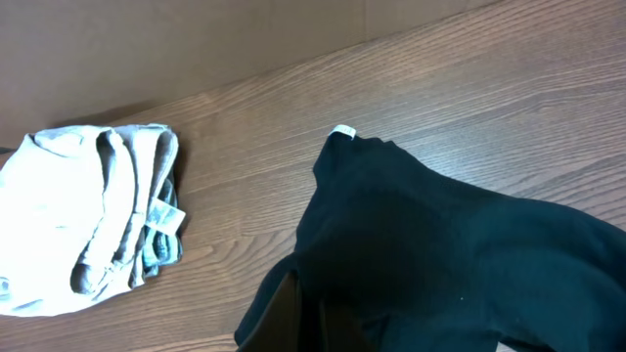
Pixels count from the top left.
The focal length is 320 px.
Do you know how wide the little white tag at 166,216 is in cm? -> Approx. 4.2 centimeters.
